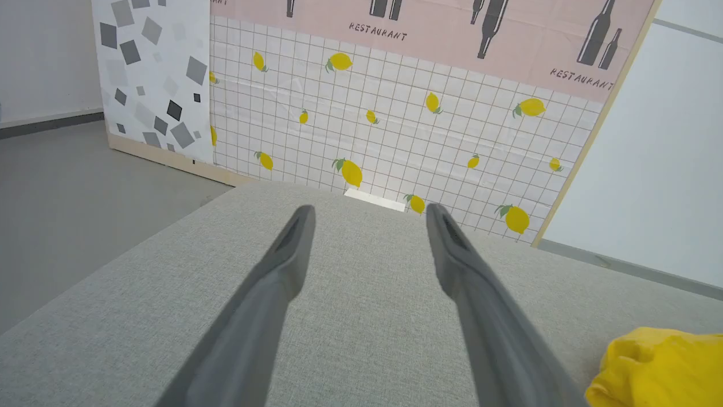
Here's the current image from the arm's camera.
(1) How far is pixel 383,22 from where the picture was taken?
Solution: Roughly 789 mm.
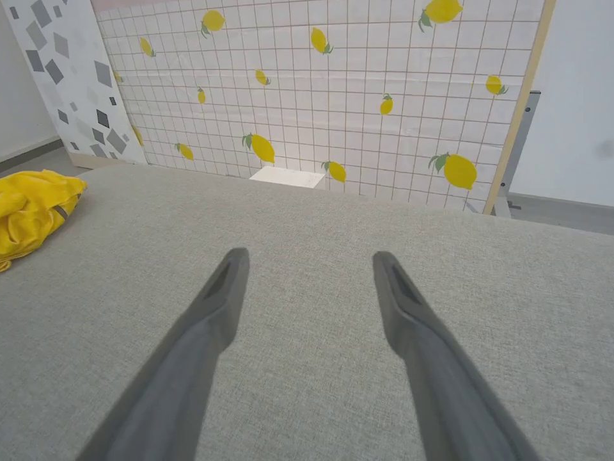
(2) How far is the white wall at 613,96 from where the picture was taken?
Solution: Roughly 758 mm.
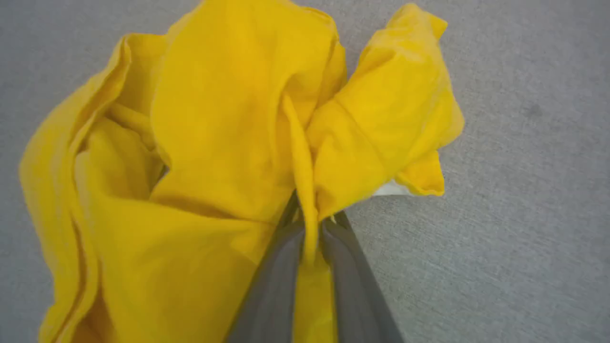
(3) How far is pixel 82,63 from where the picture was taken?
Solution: Roughly 172 mm.
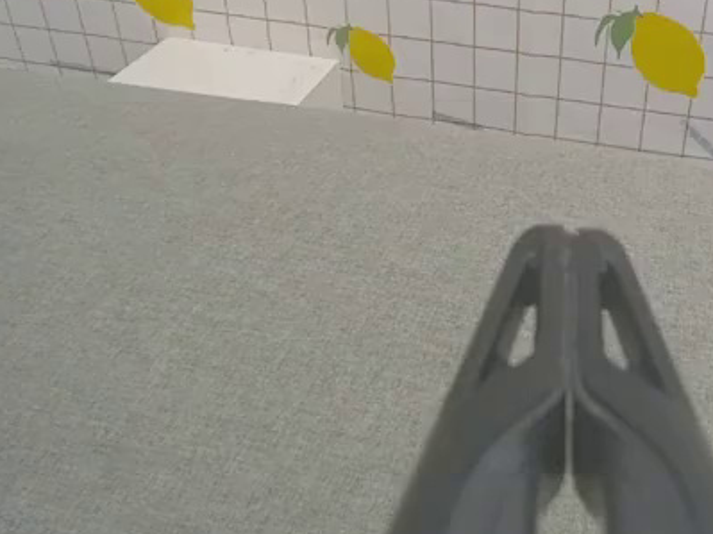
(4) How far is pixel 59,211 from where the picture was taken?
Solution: Roughly 414 mm.
